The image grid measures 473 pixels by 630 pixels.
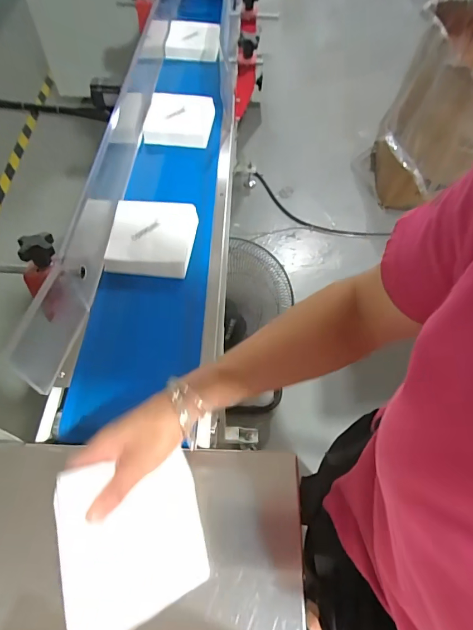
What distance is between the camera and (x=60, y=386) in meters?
0.480

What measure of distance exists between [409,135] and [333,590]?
1.550 m

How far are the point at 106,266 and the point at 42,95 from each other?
2226 millimetres

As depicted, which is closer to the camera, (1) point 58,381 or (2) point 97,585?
(2) point 97,585

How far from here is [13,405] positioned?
150.0cm

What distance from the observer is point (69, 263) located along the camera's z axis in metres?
0.491

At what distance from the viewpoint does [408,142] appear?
1.501 meters

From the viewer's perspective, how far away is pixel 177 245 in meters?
0.564

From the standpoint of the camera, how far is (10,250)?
1.766 metres

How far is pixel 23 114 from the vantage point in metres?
2.276

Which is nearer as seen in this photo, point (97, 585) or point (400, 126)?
point (97, 585)

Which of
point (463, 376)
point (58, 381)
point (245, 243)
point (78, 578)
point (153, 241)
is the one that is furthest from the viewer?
point (245, 243)

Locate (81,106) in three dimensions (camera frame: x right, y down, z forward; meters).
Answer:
(-0.834, -1.122, 2.101)

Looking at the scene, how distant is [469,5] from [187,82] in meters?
1.410

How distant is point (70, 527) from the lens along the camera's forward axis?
29.8 centimetres

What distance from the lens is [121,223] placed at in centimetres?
57.5

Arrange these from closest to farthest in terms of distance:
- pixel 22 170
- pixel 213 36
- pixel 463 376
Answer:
pixel 463 376, pixel 213 36, pixel 22 170

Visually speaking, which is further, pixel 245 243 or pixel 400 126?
pixel 400 126

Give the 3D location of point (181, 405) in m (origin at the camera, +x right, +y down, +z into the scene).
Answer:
(-0.050, 0.082, 0.353)

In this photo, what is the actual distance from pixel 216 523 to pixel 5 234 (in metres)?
1.614

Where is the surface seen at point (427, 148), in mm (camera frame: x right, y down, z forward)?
(719, -629, 1469)

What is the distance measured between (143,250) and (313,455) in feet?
3.249

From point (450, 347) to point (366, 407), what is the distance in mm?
1166
